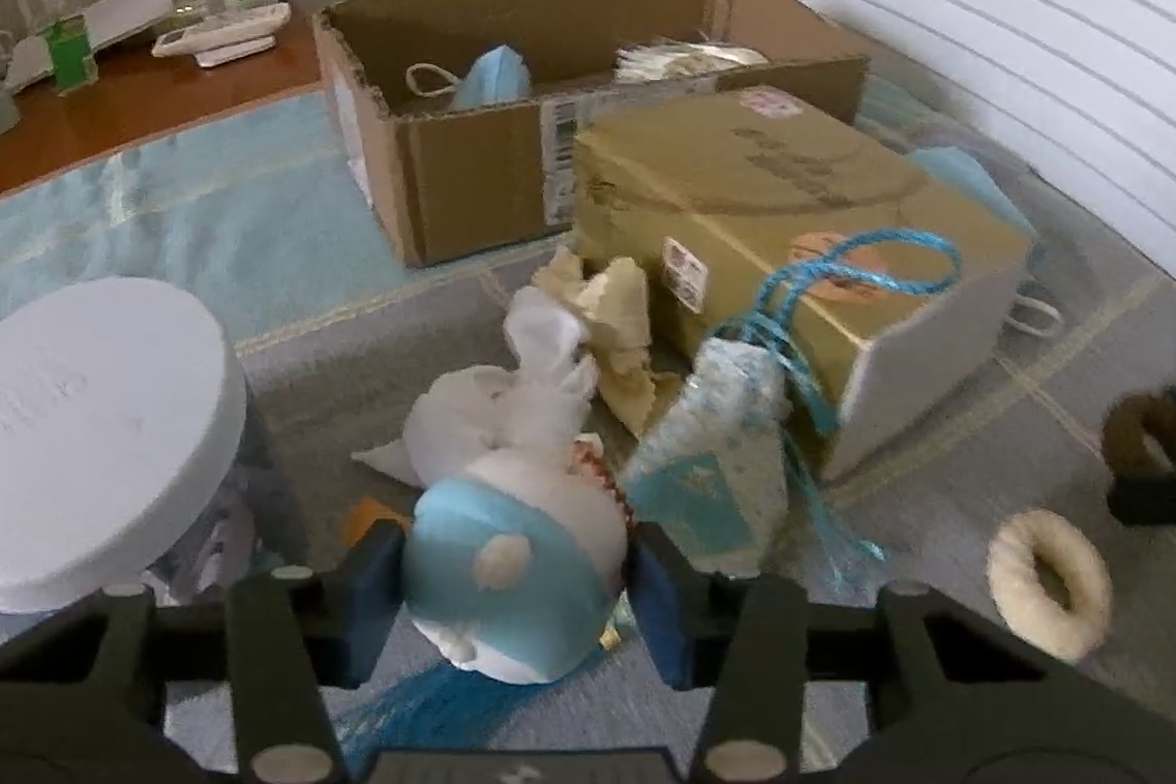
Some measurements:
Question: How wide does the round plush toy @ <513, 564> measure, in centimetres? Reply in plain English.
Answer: The round plush toy @ <513, 564> has a width of 4 cm.

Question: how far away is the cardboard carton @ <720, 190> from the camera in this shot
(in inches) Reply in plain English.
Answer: In camera coordinates, the cardboard carton @ <720, 190> has a depth of 9 in.

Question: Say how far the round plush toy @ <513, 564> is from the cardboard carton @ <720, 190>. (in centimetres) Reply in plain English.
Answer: In the real scene, the round plush toy @ <513, 564> and the cardboard carton @ <720, 190> are separated by 14 cm, point to point.

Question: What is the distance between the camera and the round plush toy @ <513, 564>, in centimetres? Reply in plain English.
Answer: The estimated depth of the round plush toy @ <513, 564> from the camera is 12 cm.

